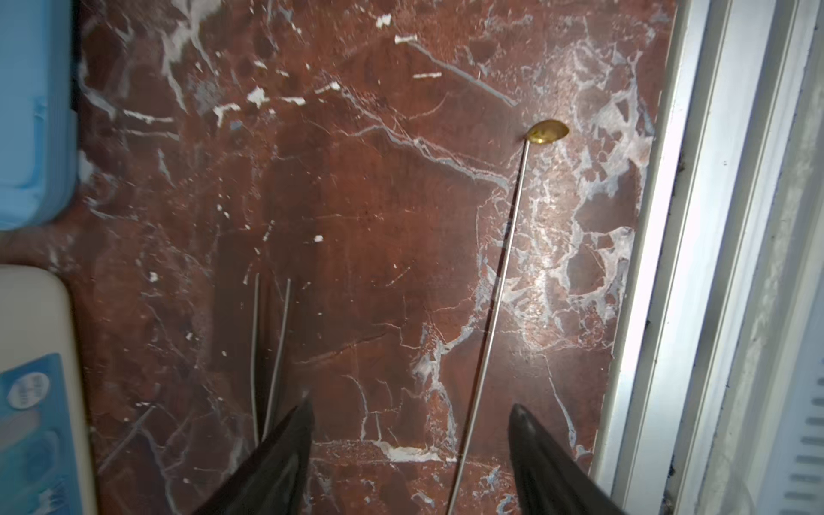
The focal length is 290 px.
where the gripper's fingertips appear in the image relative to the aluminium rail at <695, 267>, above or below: below
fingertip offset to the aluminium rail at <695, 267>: 158 mm to the right, 12 mm up and 75 mm forward
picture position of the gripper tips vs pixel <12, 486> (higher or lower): higher
